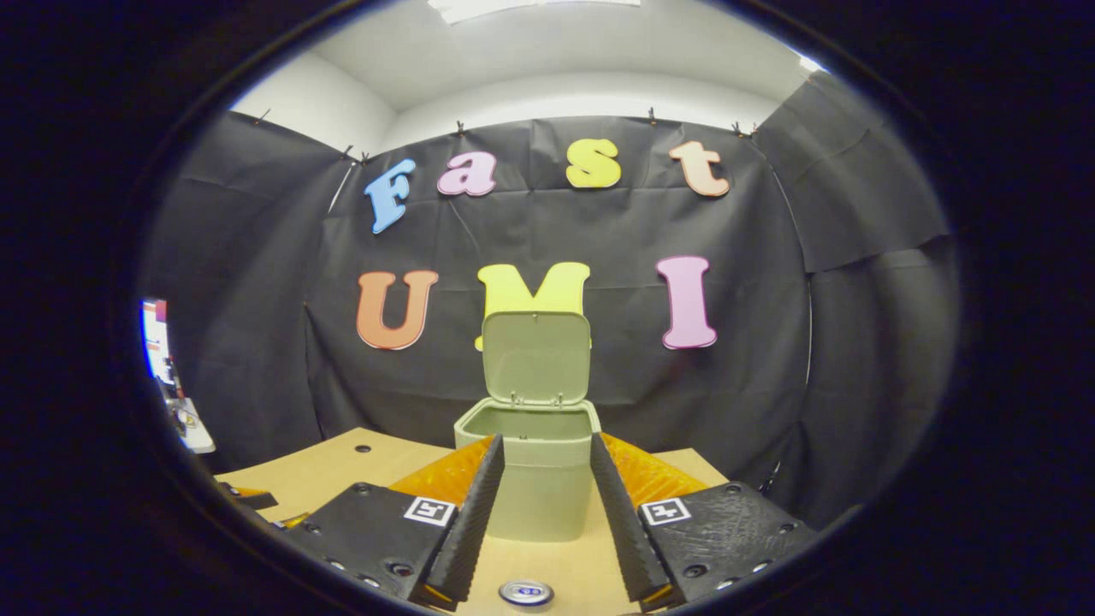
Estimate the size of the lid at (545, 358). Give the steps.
Actual span ≈ 19.8 cm
Edges: (482, 358), (589, 358)
Span in the image = 589 − 482 = 107 px
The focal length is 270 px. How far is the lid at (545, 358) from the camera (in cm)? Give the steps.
Depth = focal length × actual span ÷ span in the image = 270 × 19.8 ÷ 107 = 50.0 cm
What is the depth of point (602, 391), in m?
0.752
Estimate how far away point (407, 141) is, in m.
0.948
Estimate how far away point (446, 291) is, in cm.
83.3
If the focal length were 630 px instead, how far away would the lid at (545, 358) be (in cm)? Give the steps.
Depth = focal length × actual span ÷ span in the image = 630 × 19.8 ÷ 107 = 116.6 cm
